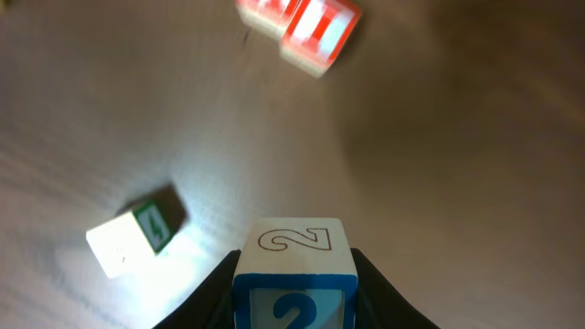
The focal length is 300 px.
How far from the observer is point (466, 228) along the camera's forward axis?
199 millimetres

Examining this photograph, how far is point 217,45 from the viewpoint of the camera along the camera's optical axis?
179 millimetres

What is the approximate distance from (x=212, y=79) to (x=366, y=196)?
12.3 cm

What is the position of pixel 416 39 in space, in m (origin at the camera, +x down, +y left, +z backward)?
(-0.076, -0.077, -0.180)

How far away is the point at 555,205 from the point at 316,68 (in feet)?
0.606

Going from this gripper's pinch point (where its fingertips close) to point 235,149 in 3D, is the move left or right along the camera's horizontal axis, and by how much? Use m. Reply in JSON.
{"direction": "left", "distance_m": 0.034}

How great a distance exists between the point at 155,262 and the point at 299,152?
122 mm

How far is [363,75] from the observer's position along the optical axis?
183 mm

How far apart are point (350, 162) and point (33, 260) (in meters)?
0.222

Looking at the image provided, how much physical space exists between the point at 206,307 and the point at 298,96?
0.143m

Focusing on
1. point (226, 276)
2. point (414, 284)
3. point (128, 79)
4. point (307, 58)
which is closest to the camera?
point (226, 276)

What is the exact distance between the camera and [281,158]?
0.623 ft

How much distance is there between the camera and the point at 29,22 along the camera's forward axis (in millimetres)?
175

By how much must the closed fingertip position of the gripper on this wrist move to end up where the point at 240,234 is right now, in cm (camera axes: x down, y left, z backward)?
(1.2, 3.2, -10.3)

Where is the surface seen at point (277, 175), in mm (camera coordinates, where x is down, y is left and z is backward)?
(8, 8, -192)

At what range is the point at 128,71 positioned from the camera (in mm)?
180

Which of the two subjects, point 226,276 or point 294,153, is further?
point 294,153

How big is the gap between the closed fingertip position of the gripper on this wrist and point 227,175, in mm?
108

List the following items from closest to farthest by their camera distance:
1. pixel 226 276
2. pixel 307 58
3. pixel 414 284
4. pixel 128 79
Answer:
pixel 226 276 < pixel 307 58 < pixel 128 79 < pixel 414 284

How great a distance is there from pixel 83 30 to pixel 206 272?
170 mm

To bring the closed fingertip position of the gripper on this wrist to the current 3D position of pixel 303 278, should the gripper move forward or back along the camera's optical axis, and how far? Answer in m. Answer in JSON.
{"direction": "back", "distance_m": 0.024}

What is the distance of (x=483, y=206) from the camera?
197 millimetres

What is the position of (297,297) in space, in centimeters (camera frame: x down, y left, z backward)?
(3.2, -0.2, -7.2)

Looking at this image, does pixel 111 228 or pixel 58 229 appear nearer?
pixel 111 228

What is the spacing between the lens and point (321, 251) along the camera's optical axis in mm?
80

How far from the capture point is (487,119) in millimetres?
188

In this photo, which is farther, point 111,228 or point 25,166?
point 25,166
